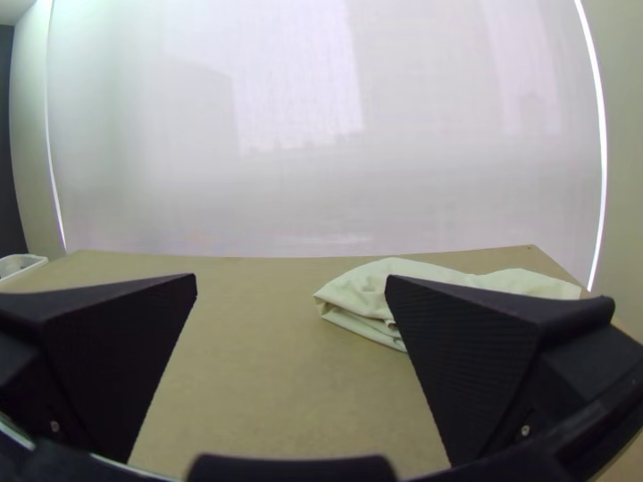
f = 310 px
- 3D distance between the layered cloth at x=363, y=287 and point x=277, y=428 (cm): 19
- range to the layered cloth at x=363, y=287 (cm): 35
- point x=325, y=259 distance from lens (cm): 58
- 3D distance between point x=222, y=54 and point x=530, y=220 (cm): 84
- depth at point x=222, y=54 (cm): 62
